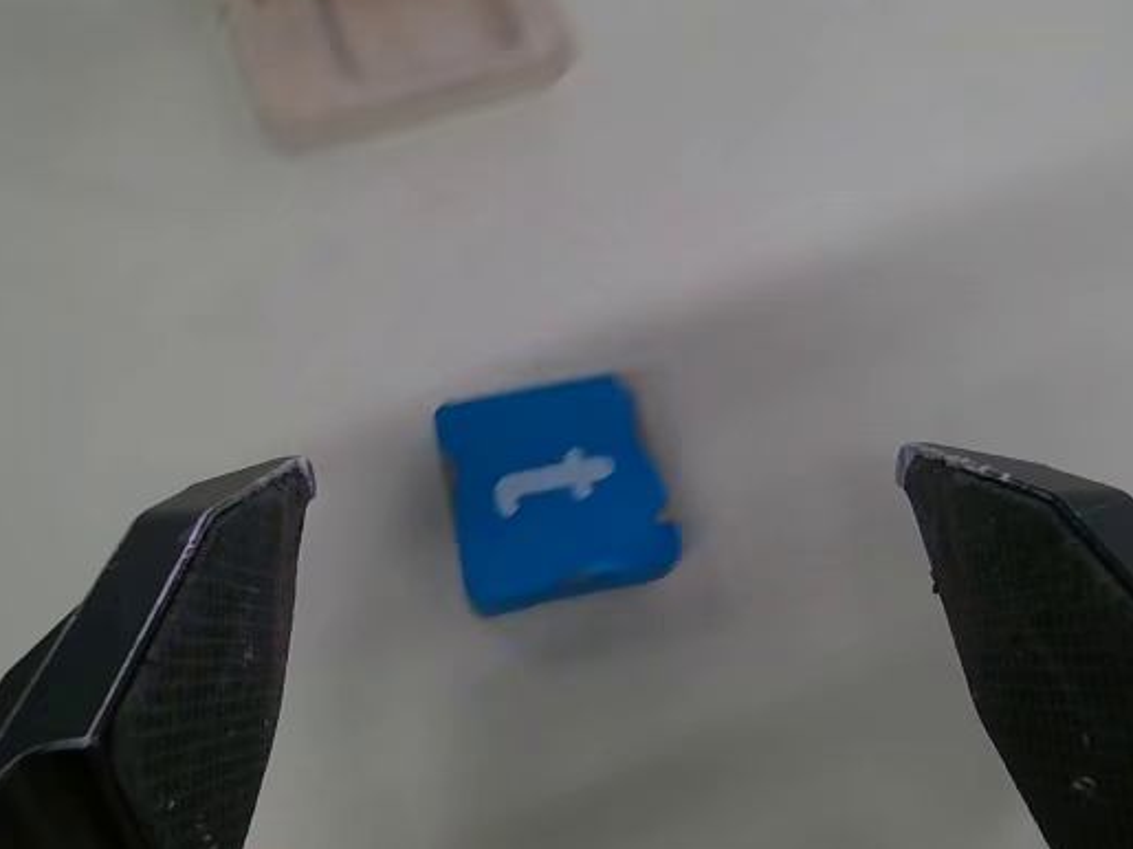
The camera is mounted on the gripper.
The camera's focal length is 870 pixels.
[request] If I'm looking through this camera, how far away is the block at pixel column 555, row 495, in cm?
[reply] 12.2 cm.
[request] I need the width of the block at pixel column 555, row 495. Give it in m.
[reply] 0.030 m.
